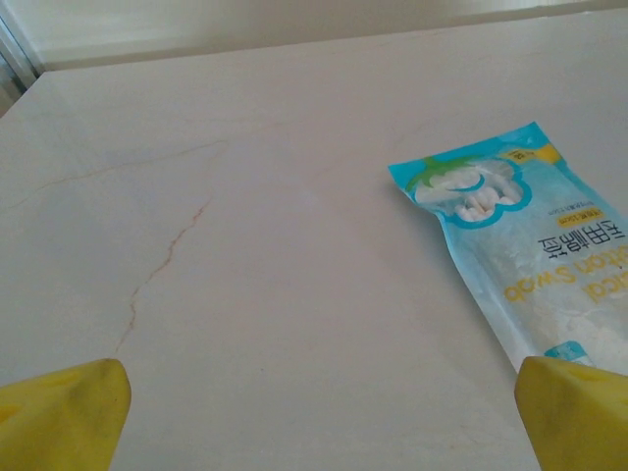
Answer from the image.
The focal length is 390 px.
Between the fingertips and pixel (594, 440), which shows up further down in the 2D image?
pixel (594, 440)
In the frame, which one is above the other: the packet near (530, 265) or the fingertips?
the packet near (530, 265)
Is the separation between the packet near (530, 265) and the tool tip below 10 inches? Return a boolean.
true
